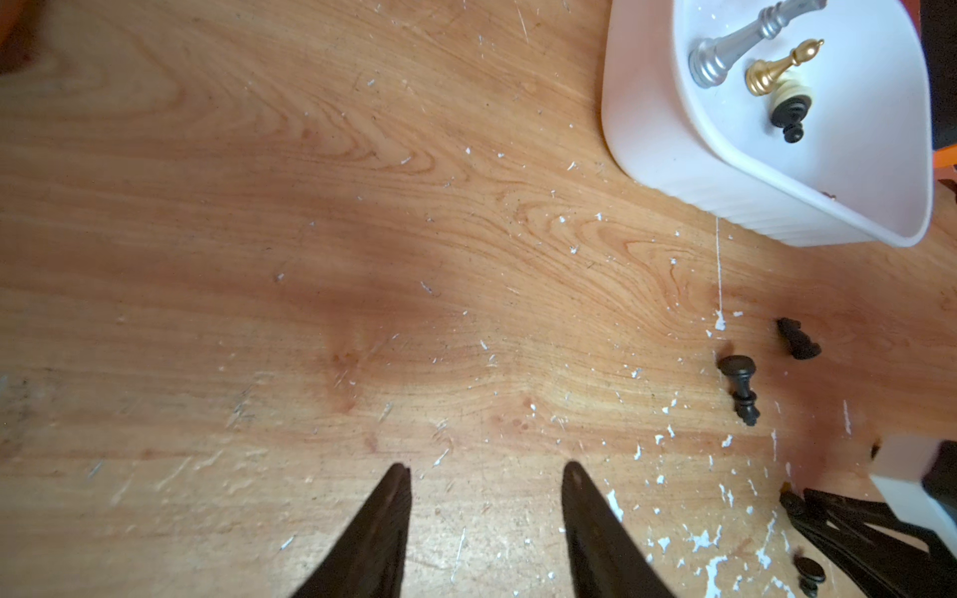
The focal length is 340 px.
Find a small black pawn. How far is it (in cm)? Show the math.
Location: (735, 366)
Endpoints: (732, 355), (757, 418)
Span in pixels = √((757 - 732)² + (418 - 355)²) = 68 px
Real span ≈ 4.3 cm
Distance = focal length × real span / span in pixels = 340 × 4.3 / 68 = 21.5 cm
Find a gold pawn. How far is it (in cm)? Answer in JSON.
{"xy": [762, 75], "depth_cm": 25.3}
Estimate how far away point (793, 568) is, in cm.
24.4
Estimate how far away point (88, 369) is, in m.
0.117
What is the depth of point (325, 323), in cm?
14.5
